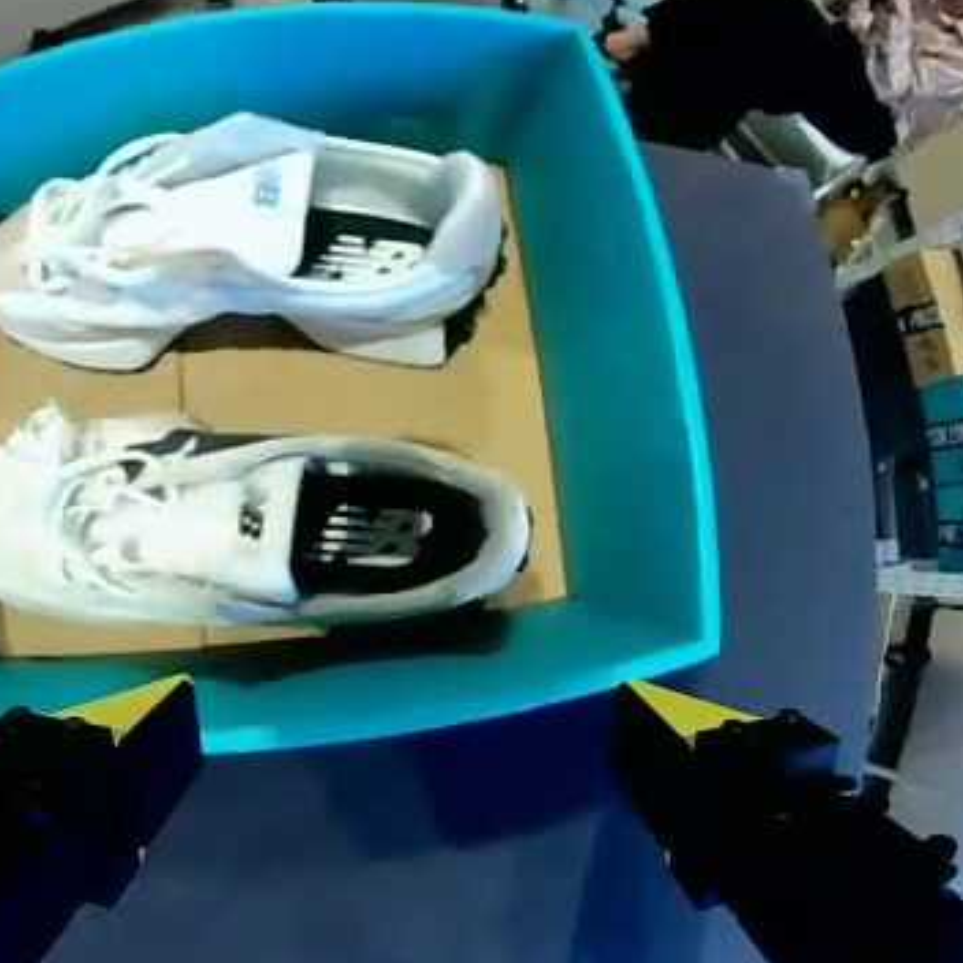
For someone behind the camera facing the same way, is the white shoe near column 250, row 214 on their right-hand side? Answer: no
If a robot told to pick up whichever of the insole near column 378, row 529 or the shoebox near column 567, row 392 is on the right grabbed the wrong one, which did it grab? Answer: the insole
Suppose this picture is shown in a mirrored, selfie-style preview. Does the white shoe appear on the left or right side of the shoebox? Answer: right
